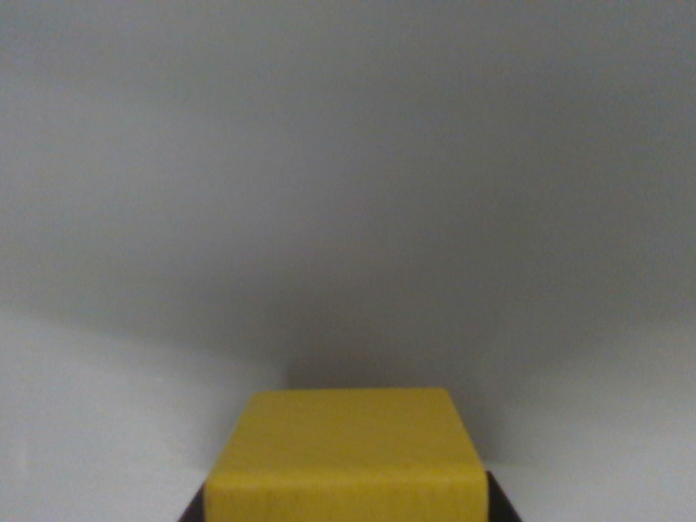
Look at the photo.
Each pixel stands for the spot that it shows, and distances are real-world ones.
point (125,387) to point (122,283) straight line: 0.9 inches.
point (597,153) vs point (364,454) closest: Point (364,454).
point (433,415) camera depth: 5.0 inches.
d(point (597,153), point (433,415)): 2.7 inches.
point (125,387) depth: 5.9 inches.
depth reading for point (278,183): 5.7 inches.
